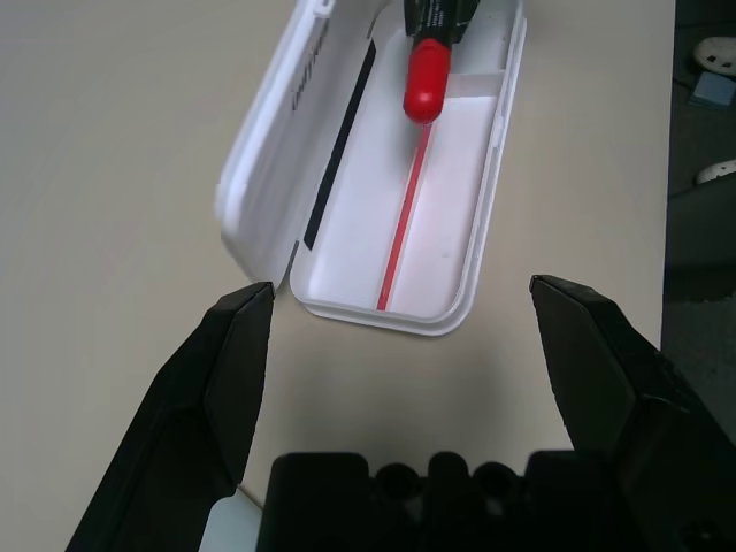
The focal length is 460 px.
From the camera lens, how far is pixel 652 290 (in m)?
0.201

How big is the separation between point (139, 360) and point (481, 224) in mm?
182

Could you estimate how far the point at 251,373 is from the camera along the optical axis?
104 mm

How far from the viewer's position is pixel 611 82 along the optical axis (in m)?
0.248

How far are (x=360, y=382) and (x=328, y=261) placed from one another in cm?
6.2

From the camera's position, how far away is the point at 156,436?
0.071 m

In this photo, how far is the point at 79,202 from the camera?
266 mm

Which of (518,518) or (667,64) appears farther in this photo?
(667,64)

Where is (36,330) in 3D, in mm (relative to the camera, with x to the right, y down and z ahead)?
(-175, 30, 239)

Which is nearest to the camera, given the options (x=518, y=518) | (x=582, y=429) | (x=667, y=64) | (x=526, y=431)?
(x=518, y=518)

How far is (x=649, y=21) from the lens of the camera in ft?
0.852

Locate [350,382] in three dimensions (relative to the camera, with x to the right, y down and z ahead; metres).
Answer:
(-0.007, 0.049, 0.206)

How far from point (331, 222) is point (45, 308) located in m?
0.162

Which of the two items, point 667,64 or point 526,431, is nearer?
point 526,431

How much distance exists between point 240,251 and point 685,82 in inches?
50.90

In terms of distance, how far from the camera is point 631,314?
0.199 metres

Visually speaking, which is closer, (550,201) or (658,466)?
(658,466)

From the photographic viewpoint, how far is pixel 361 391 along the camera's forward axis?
0.204 metres

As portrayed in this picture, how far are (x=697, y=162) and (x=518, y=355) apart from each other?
1083 mm

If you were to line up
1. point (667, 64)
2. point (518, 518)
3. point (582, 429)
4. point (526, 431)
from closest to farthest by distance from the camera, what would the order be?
point (518, 518)
point (582, 429)
point (526, 431)
point (667, 64)

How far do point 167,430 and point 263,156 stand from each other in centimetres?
11.4

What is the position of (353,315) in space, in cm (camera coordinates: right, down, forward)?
(-0.6, 1.9, 21.4)

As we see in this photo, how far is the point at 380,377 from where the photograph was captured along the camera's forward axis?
0.672ft
